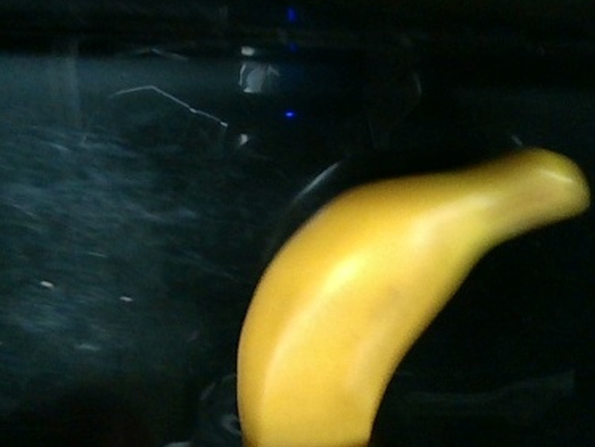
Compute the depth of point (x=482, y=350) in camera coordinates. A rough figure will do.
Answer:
187 mm.
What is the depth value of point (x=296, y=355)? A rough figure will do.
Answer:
147 mm.
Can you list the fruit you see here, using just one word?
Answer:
Banana
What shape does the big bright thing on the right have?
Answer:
It is curved, narrowing to a blunt stem at the upper right.
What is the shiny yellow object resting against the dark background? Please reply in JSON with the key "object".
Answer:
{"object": "banana"}
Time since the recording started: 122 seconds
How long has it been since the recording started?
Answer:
It has been 122 seconds since the recording started.
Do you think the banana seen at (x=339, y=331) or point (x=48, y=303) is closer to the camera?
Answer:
The banana seen at (x=339, y=331).
